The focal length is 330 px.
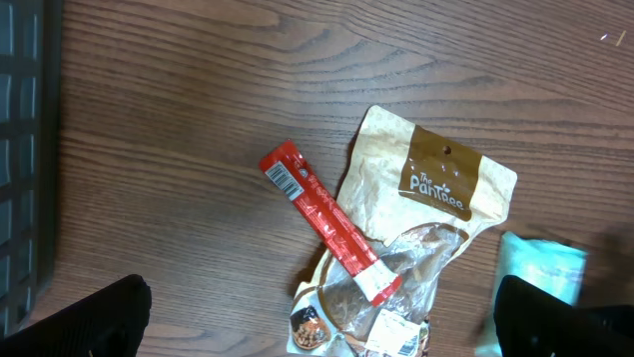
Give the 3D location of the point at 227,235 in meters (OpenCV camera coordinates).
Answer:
(-0.077, 0.049, 0.279)

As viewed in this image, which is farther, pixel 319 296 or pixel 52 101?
pixel 319 296

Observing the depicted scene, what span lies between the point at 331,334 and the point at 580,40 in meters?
0.333

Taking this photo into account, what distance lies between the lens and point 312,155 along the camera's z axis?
27.0 cm

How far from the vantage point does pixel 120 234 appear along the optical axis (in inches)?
10.55

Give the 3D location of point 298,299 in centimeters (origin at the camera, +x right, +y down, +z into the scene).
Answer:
(-1.7, 10.5, 28.2)

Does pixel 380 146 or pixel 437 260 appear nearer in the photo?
pixel 380 146

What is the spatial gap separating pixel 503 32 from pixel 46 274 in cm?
41.8

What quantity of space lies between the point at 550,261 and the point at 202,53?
1.155ft

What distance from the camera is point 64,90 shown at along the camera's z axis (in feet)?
0.784

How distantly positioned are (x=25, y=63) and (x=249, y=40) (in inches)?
5.42

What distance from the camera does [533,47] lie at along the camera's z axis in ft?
0.891

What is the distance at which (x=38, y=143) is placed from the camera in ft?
0.705

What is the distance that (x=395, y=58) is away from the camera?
261 mm

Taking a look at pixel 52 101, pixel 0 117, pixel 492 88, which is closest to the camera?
pixel 0 117

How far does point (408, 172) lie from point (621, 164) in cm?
22.4

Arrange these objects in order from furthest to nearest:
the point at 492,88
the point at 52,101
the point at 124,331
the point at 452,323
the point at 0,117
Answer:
the point at 452,323
the point at 492,88
the point at 52,101
the point at 0,117
the point at 124,331

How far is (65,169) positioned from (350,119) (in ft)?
0.751

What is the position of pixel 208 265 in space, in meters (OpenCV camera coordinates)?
(-0.095, 0.076, 0.283)

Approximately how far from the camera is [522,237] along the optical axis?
1.027ft

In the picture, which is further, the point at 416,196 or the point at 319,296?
the point at 319,296

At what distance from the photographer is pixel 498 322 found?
0.087 metres

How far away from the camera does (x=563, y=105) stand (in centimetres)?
28.7
